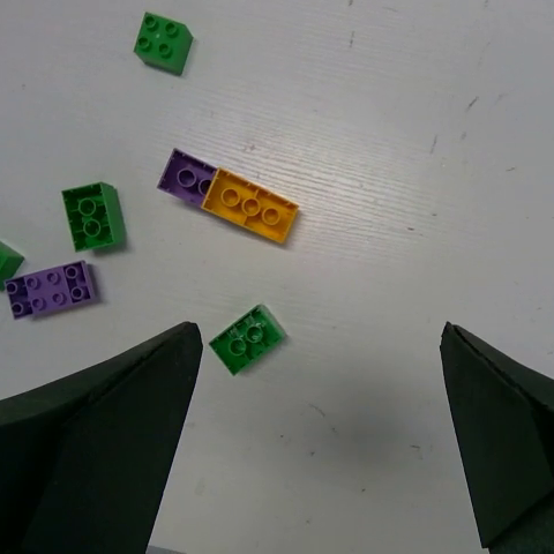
Pick the one closer to the gripper's fingertips: the purple lego at (186, 179) or the green lego at (163, 40)?
1: the purple lego
2: the green lego
1
Compared with the green lego at (163, 40), is the green brick at (91, 204) down or up in the picture?
1: down
2: up
1
to avoid bumping into the green brick at (91, 204), should the gripper go left or right?
1: left
2: right
2
